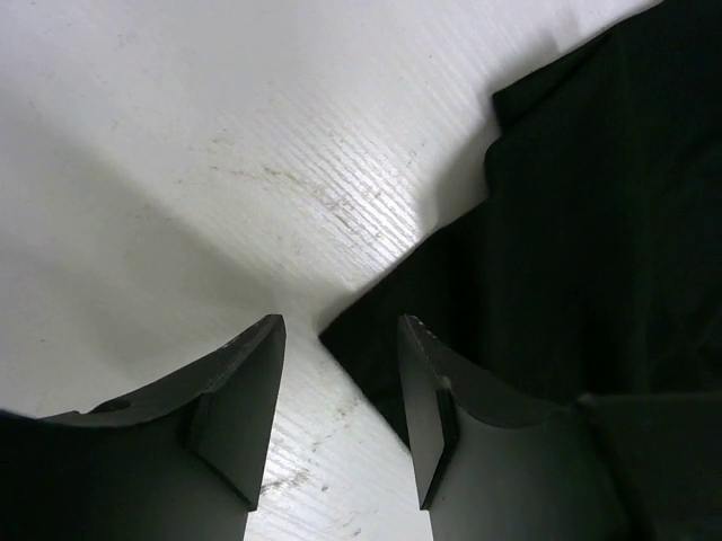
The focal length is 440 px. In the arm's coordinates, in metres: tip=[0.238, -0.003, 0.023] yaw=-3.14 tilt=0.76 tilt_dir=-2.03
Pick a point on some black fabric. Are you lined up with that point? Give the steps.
Black fabric: at (575, 284)
Spot straight below the gripper: (323, 312)
Offset right in the picture ≈ 0.114 m
Offset up in the picture ≈ 0.003 m
Picture right, in the arm's axes = (cos(yaw), sin(yaw)) = (cos(-3.14), sin(-3.14)) = (-1.000, -0.002)
Picture up, in the arm's axes = (-sin(yaw), cos(yaw)) = (0.002, -1.000)
Move = offset right × picture right + offset up × picture up = 0.114 × (-1.000, -0.002) + 0.003 × (0.002, -1.000) = (-0.114, -0.003) m
Target = tip + move = (0.238, -0.003) + (-0.114, -0.003) = (0.124, -0.006) m
Distance to move = √((-0.114)² + (-0.003)²) = 0.114 m
Lined up (within 0.02 m)? 0.114 ≥ 0.02, so no
